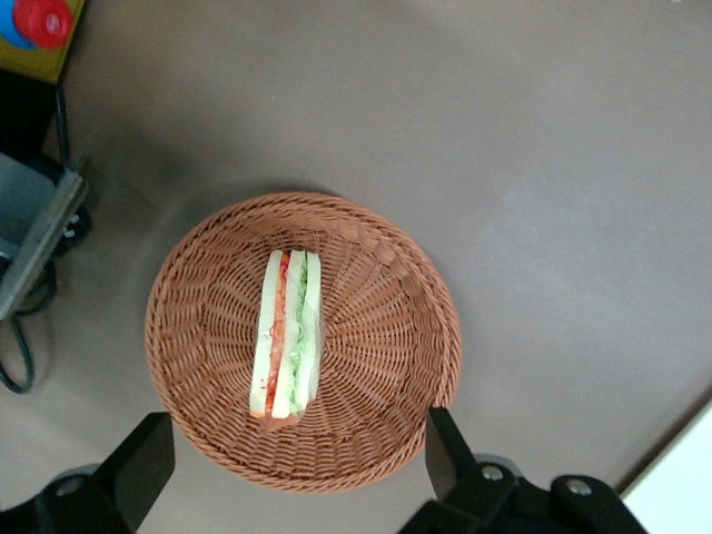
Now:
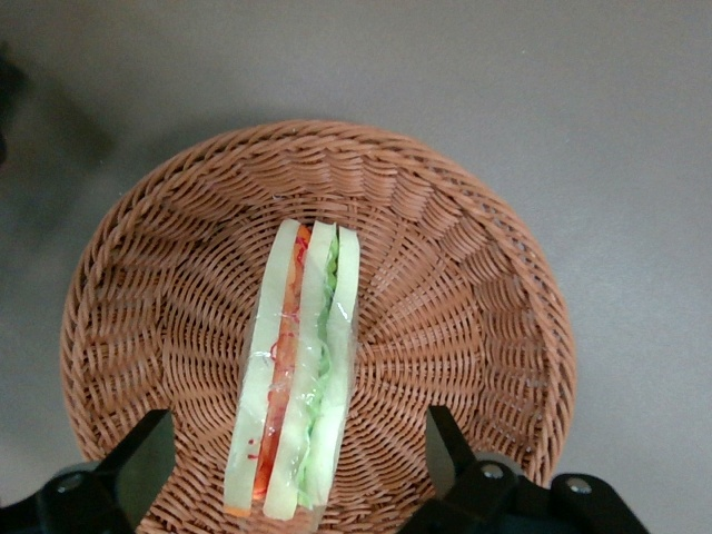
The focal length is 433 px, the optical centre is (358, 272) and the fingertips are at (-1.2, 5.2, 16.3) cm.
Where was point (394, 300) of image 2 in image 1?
[348, 294]
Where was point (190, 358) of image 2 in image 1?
[224, 344]
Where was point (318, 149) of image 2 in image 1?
[286, 209]
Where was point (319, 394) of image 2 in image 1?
[298, 352]
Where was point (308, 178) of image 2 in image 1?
[285, 223]
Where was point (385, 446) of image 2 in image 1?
[356, 390]
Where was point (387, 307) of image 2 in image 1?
[344, 299]
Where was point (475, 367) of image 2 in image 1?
[408, 333]
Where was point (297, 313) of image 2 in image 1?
[284, 308]
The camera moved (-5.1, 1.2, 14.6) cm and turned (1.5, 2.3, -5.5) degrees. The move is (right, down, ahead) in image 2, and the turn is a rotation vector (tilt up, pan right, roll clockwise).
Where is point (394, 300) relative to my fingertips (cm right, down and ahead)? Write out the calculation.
Match in image 1: (348, 294)
Lens distortion: small
Without the rotation = (348, 294) rotated by (-1.5, -2.3, 5.5) degrees = (328, 304)
Parallax in x = 328 - 394 = -66 px
Pixels from centre = 328 - 358 = -30 px
Depth = (focal length × move right - pixels from centre × move ahead) / parallax = (433 × (-5.1) - (-30) × 14.6) / (-66) = (-2208.3 - (-438)) / (-66) = -1770.3 / (-66) = 26.8 cm
Right of the camera = (x - centre x) × depth / focal length = (394 - 358) × 26.8 / 433 = 2.2 cm
Down from the camera = (y - centre y) × depth / focal length = (300 - 272) × 26.8 / 433 = 1.7 cm
From the fingertips = (right, down, depth) - fingertips = (2.2, 1.7, 26.8) - (-1.2, 5.2, 16.3) = (3.4, -3.5, 10.5) cm
Would closing now pinch that exact spot? no
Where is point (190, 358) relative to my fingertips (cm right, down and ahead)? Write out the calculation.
Match in image 1: (224, 344)
Lens distortion: small, but there's too little parallax to triangulate reliably
Depth by eye ≈ 28.7 cm
Right of the camera = (x - centre x) × depth / focal length = (190 - 358) × 28.7 / 433 = -11.1 cm
Down from the camera = (y - centre y) × depth / focal length = (358 - 272) × 28.7 / 433 = 5.7 cm
From the fingertips = (right, down, depth) - fingertips = (-11.1, 5.7, 28.7) - (-1.2, 5.2, 16.3) = (-9.9, 0.5, 12.4) cm
Would closing now pinch that exact spot? no
